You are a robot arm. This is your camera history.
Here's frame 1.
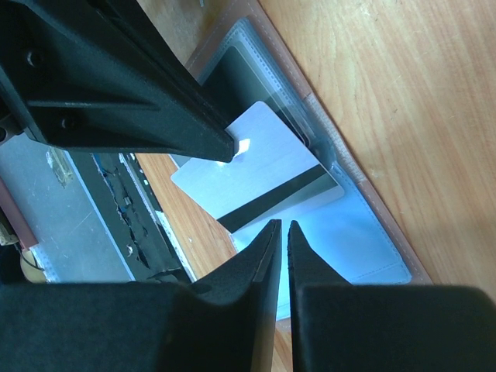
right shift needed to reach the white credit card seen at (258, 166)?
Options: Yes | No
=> No
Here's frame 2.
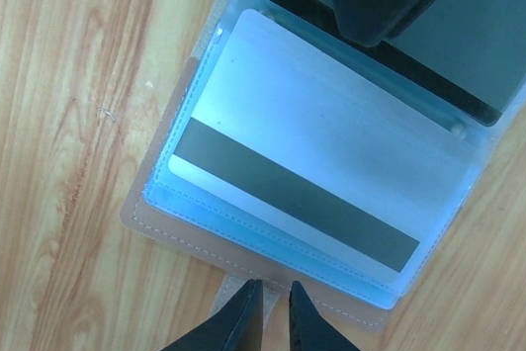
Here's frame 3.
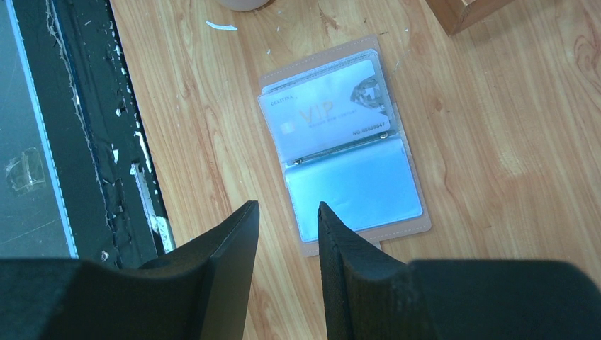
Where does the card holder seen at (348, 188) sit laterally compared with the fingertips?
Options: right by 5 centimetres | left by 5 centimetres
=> right by 5 centimetres
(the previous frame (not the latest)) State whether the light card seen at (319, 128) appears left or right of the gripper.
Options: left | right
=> right
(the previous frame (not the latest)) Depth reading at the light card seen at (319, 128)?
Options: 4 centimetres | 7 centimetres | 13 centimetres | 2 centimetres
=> 13 centimetres
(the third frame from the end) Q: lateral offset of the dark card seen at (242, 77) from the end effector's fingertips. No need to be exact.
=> left by 2 centimetres
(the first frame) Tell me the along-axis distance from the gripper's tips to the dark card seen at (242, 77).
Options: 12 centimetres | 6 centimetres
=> 6 centimetres
